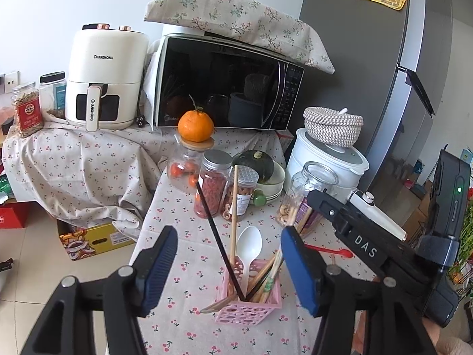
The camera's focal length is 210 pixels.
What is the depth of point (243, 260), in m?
0.269
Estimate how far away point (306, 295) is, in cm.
7.5
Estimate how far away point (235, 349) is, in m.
0.231
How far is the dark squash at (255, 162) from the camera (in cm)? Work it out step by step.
True size ≈ 9.7 cm
Edge pixels: (241, 153), (272, 174)
Size in the image = sqrt((272 - 241)^2 + (174 - 153)^2) = 37 px
Distance = focal length * true size / size in the image = 210 * 9.7 / 37 = 55.1 cm
